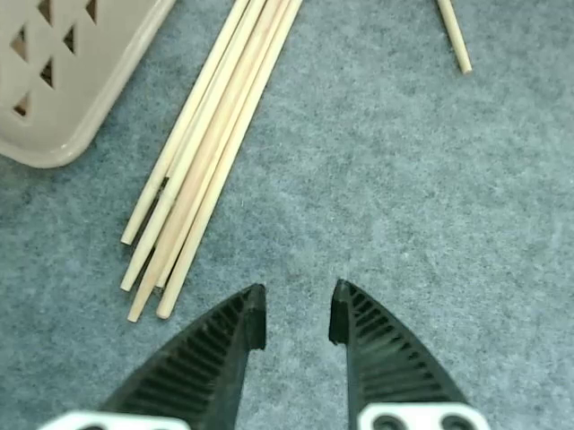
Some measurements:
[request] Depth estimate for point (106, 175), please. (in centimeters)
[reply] ~18.1 cm
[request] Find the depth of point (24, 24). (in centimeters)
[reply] ~12.7 cm
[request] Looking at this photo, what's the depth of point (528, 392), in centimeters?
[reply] ~17.3 cm
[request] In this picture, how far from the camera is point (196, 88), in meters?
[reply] ~0.191 m
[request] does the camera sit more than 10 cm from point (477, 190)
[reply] yes
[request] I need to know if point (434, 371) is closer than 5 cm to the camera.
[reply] no
